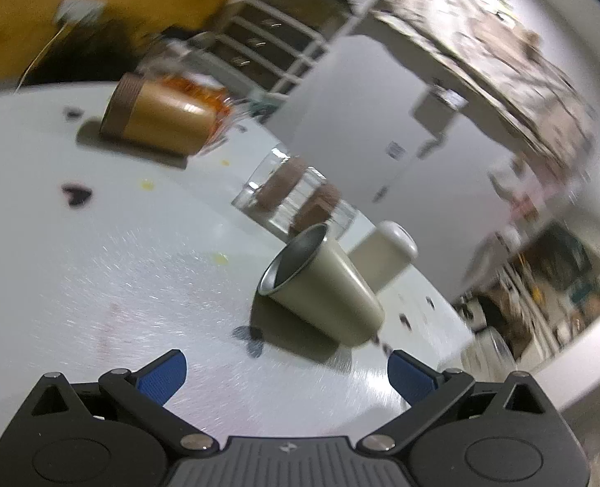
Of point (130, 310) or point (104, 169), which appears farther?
point (104, 169)

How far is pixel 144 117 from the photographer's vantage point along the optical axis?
27.4cm

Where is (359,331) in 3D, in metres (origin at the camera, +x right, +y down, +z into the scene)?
(0.055, 0.079, 0.269)

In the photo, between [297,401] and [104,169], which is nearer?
[297,401]

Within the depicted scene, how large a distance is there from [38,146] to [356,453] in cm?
33.6

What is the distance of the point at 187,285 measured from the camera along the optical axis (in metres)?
0.226

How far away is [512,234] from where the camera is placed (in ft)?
3.374

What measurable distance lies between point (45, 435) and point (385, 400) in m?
0.304

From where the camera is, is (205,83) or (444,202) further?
(444,202)

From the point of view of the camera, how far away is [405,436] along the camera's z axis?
58 mm

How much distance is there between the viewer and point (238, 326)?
23.1 cm

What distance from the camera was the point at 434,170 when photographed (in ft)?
3.606

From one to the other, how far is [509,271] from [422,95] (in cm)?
246.9

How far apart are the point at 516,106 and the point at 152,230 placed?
4.066 ft

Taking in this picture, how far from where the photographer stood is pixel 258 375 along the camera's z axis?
209 mm

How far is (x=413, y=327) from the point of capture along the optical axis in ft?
1.444

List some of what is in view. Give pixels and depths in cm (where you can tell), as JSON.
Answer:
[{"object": "brown-gold cup", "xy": [156, 114], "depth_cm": 28.1}, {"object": "beige metal cup", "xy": [321, 295], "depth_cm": 24.4}, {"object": "clear glass", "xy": [297, 200]}]

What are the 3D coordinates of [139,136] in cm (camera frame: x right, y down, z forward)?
(-17.1, -12.2, 28.9)
